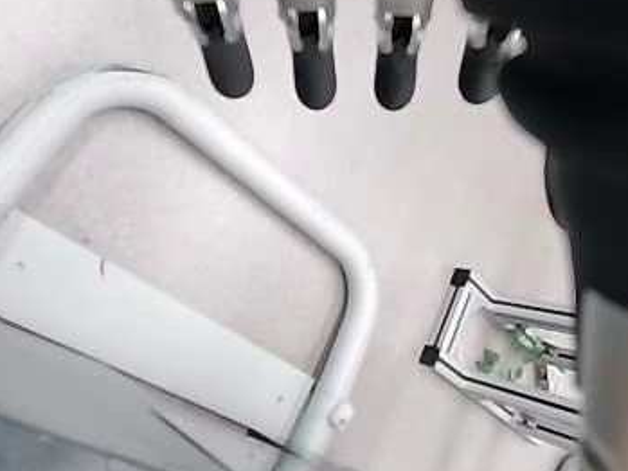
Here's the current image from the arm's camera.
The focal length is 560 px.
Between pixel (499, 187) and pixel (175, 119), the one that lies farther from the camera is pixel (499, 187).
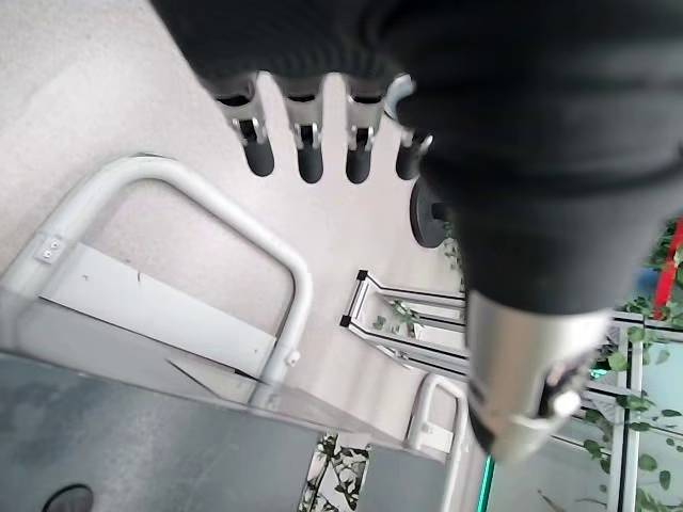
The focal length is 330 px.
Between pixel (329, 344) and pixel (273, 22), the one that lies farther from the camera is pixel (329, 344).
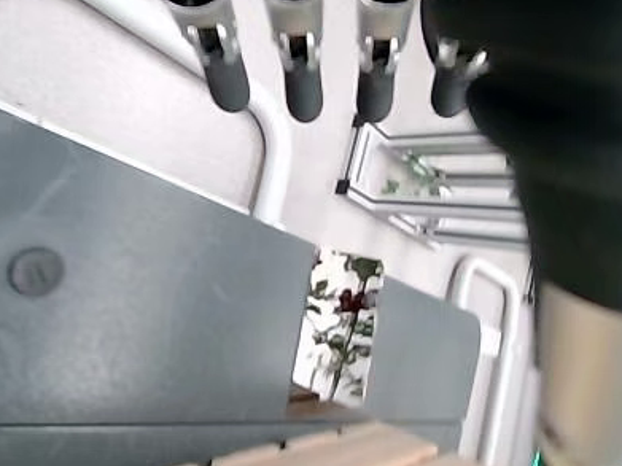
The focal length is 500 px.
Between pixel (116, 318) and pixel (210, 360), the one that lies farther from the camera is pixel (210, 360).
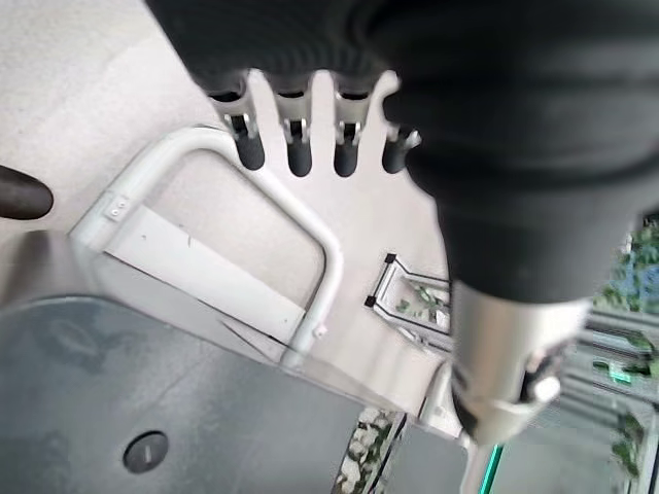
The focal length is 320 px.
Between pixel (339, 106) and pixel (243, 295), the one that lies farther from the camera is pixel (243, 295).
